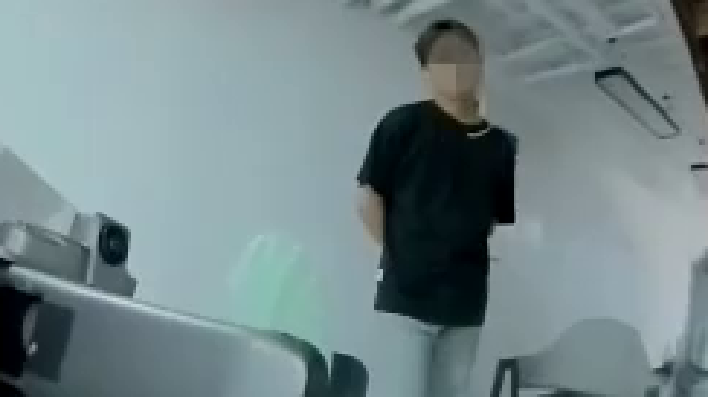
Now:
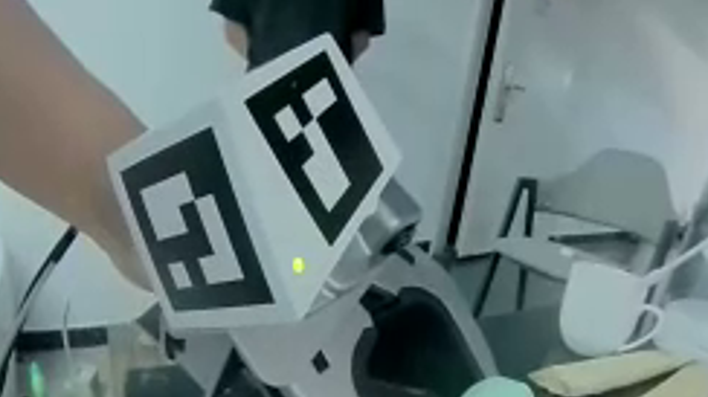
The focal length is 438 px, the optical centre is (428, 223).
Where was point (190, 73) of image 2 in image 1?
[176, 266]
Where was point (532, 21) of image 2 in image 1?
hidden
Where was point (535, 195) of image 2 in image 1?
[517, 374]
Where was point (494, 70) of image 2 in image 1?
hidden
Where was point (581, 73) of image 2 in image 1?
[550, 235]
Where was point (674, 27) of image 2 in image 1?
[631, 176]
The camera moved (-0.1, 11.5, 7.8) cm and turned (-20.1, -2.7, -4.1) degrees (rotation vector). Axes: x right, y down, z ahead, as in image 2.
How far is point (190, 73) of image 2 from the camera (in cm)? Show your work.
In image 1: (176, 266)
Lens distortion: too large to triangulate
Depth by eye ≈ 157.4 cm
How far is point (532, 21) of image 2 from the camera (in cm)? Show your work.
In image 1: hidden, so can't triangulate
Depth by eye ≈ 243.8 cm
